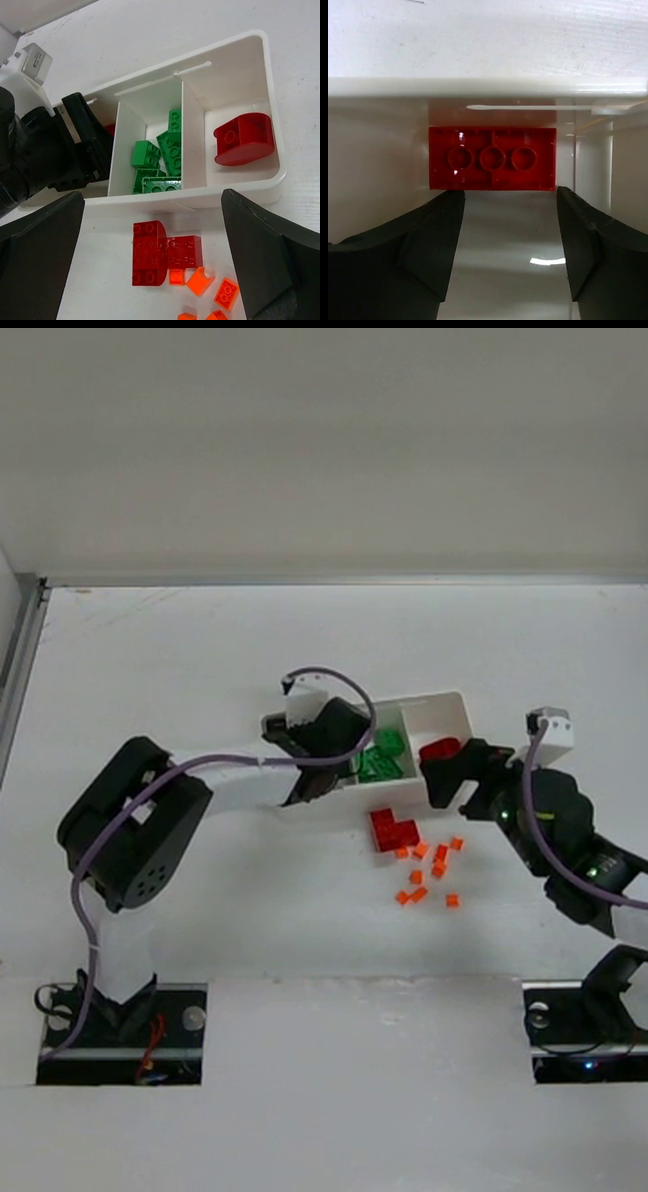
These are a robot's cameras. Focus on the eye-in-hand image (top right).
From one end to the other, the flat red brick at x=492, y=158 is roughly 6 centimetres.
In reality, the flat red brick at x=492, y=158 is 3 centimetres wide.
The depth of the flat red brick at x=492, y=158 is 12 centimetres.
